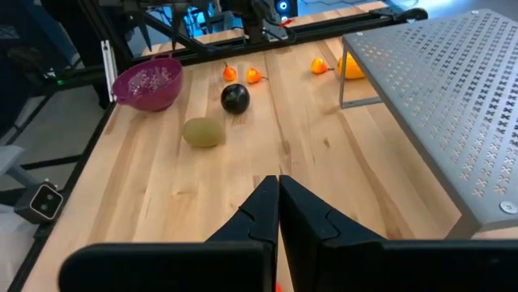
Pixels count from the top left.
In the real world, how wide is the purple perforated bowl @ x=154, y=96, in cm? That'd be about 14.6 centimeters.
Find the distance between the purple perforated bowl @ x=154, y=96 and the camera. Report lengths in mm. Approximately 529 millimeters.
